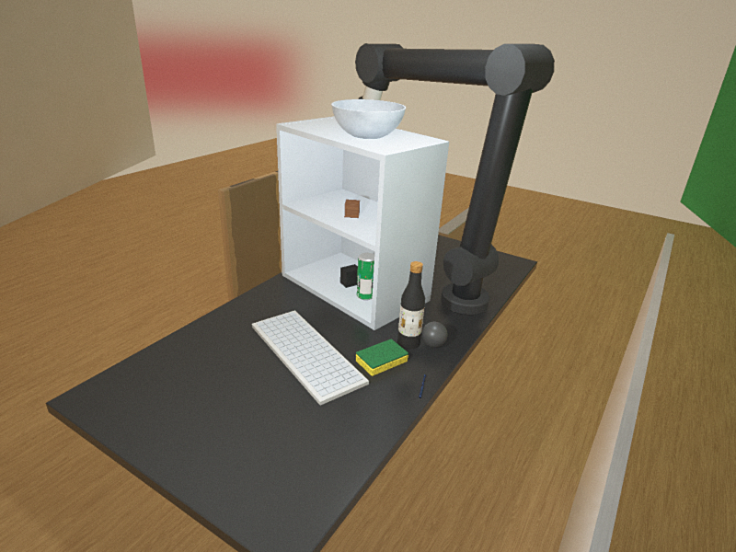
The distance of point (269, 236) from the bowl at (367, 120) is about 1.77 metres.
Of the pair the block at (349, 275) and the bowl at (367, 120), the one farther out is the block.
Depth comparison of point (346, 299) and point (269, 236): the farther is point (269, 236).
From the lens, point (376, 136) is about 1.26 metres away.
